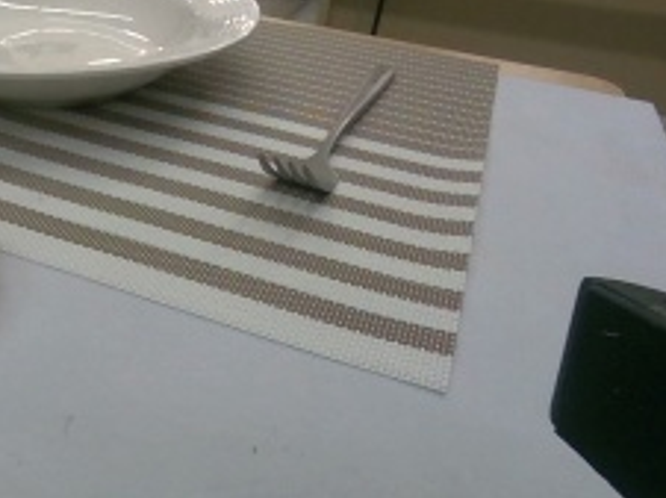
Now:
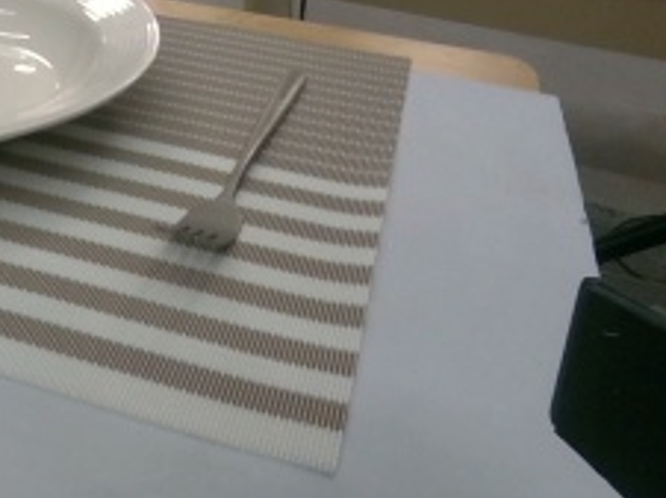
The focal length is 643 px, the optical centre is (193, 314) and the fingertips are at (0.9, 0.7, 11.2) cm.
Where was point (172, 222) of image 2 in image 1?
[266, 174]
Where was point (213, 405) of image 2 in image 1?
[315, 324]
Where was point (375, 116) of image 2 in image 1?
[466, 106]
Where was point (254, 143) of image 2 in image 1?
[345, 118]
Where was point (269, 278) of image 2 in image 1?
[366, 225]
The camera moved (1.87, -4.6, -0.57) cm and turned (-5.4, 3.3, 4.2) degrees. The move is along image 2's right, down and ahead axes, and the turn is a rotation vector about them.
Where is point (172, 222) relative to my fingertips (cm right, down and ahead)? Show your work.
Same point in image 1: (266, 174)
Lens distortion: small
Without the rotation = (266, 174) rotated by (5.4, -3.3, -4.2) degrees = (217, 106)
Disparity in y = 106 - 222 = -116 px
Pixels from centre = 106 - 314 = -208 px
Depth = (focal length × move down - pixels from centre × move ahead) / disparity = (643 × (-4.6) - (-208) × (-0.57)) / (-116) = (-2957.8 - 118.56) / (-116) = -3076.36 / (-116) = 26.5 cm
Right of the camera = (x - centre x) × depth / focal length = (172 - 193) × 26.5 / 643 = -0.9 cm
Down from the camera = (y - centre y) × depth / focal length = (222 - 314) × 26.5 / 643 = -3.8 cm
Offset = (right, down, depth) - fingertips = (-0.9, -3.8, 26.5) - (0.9, 0.7, 11.2) = (-1.8, -4.5, 15.3) cm
Between the fingers? no
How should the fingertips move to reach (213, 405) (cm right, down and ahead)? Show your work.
Same point in image 1: (315, 324)
Lens distortion: small
Without the rotation = (315, 324) rotated by (5.4, -3.3, -4.2) degrees = (276, 256)
Disparity in y = 256 - 405 = -149 px
Pixels from centre = 256 - 314 = -58 px
Depth = (focal length × move down - pixels from centre × move ahead) / disparity = (643 × (-4.6) - (-58) × (-0.57)) / (-149) = (-2957.8 - 33.06) / (-149) = -2990.86 / (-149) = 20.1 cm
Right of the camera = (x - centre x) × depth / focal length = (213 - 193) × 20.1 / 643 = 0.6 cm
Down from the camera = (y - centre y) × depth / focal length = (405 - 314) × 20.1 / 643 = 2.8 cm
Offset = (right, down, depth) - fingertips = (0.6, 2.8, 20.1) - (0.9, 0.7, 11.2) = (-0.3, 2.1, 8.9) cm
Between the fingers? no
